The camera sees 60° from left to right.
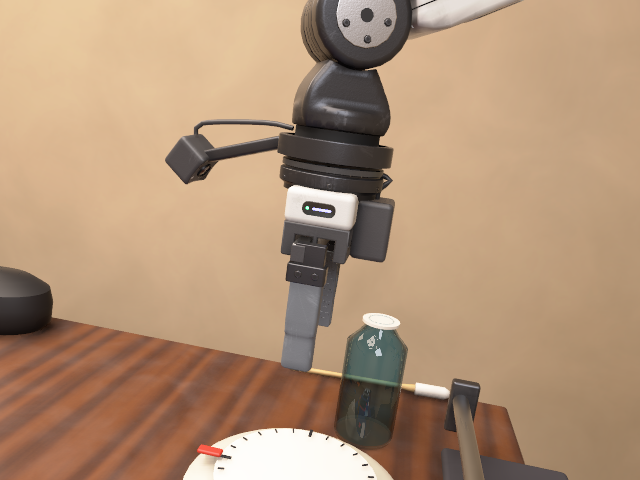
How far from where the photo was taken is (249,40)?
5.532 ft

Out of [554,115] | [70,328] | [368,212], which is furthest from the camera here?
[554,115]

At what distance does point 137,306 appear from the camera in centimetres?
191.8

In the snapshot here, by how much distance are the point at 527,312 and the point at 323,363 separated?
663 millimetres

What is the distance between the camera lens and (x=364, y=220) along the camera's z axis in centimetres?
33.1

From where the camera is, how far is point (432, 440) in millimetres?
629

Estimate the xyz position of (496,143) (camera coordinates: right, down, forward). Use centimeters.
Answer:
(51.3, -28.0, 162.6)

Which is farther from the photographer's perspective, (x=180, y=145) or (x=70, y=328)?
(x=70, y=328)

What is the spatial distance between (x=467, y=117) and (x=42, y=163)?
1.384 m

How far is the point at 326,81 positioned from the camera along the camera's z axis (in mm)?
310

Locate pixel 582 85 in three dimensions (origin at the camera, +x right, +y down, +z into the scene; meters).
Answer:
(0.732, -0.431, 1.560)

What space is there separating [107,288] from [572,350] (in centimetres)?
152.4

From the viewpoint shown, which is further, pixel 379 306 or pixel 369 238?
pixel 379 306

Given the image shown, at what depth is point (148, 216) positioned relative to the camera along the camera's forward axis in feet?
6.063

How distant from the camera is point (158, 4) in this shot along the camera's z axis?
1710mm

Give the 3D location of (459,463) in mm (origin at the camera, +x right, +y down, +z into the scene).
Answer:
(142, 228, 571)

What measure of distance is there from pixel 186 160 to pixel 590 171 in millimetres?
1516

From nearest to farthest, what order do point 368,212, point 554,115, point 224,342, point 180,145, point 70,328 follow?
point 368,212 → point 180,145 → point 70,328 → point 554,115 → point 224,342

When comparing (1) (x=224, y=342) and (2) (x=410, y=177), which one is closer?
(2) (x=410, y=177)

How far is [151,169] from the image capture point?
5.955 ft

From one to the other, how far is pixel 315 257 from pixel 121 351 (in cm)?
52.3

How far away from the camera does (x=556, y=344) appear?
67.25 inches

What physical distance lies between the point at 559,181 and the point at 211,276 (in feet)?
3.660
